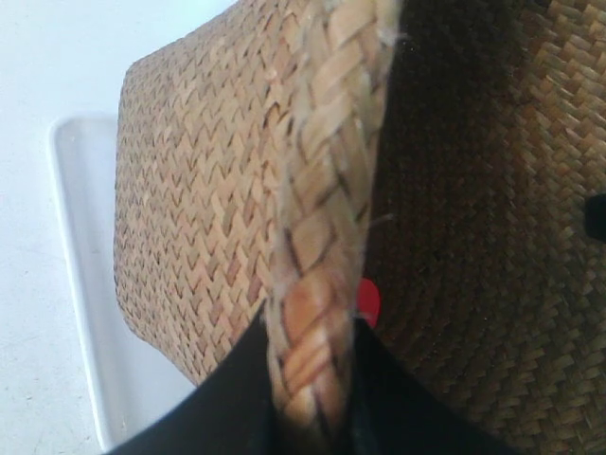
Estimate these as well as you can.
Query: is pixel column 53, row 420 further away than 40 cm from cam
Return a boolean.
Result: False
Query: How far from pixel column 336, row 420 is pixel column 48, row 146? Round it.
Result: 36 cm.
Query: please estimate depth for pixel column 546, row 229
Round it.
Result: 21 cm.
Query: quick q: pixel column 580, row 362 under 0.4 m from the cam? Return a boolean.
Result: True
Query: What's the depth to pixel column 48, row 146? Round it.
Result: 36 cm.
